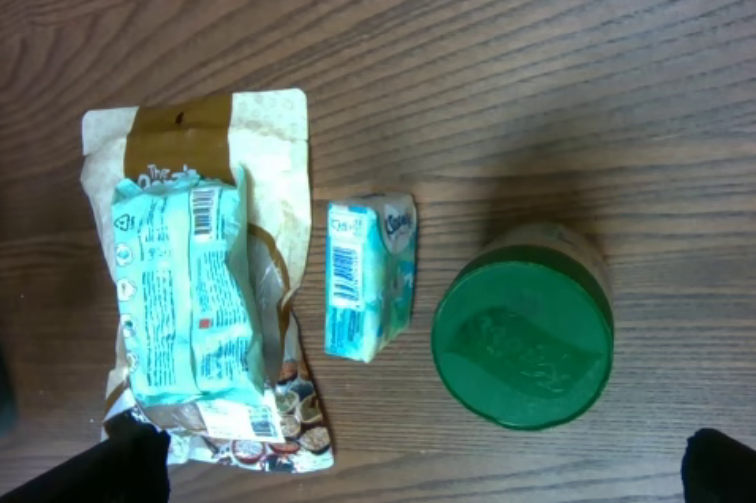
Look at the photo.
With the camera turning leftward, would whatever is at the centre of the current view leave the shot earlier or later than the printed barcode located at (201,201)?
earlier

To bring the printed barcode to the middle of the view, should the image content be dragged left or right?
right

Would the green-lidded jar be on the left or right hand side of a person facing the camera head-on?
left

